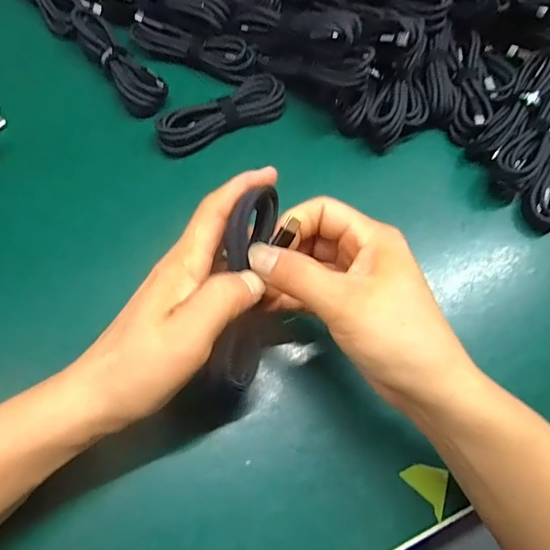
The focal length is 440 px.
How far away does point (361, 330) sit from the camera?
0.201 meters

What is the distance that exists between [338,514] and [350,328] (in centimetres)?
13.1

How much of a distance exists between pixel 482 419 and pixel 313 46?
11.65 inches

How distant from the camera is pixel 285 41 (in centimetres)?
36.5

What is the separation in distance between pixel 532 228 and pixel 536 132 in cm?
7.6

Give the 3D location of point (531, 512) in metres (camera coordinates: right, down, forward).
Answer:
(0.120, 0.111, 0.207)

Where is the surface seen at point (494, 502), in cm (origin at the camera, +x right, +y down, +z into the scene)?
(10.9, 11.2, 21.9)

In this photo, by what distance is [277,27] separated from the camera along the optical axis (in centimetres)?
36.2

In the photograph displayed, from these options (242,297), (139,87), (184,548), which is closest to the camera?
(242,297)

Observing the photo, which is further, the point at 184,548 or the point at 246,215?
the point at 184,548

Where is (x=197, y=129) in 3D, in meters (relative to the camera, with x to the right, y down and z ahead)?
(-0.062, -0.116, 0.353)

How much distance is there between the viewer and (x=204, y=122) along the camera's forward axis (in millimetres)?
353

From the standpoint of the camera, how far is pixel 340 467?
0.271 m

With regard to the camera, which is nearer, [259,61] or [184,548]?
[184,548]

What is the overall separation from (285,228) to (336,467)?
152 mm

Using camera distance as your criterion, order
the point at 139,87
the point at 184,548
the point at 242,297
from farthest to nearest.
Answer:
the point at 139,87, the point at 184,548, the point at 242,297

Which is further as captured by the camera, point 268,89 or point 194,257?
point 268,89

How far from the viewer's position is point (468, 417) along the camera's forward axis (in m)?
0.203

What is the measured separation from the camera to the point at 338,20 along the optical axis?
332 mm

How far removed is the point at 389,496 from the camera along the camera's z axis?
0.878 feet

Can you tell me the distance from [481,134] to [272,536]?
33.4 centimetres

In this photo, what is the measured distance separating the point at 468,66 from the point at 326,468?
1.158 feet

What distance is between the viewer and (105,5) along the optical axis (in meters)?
0.409
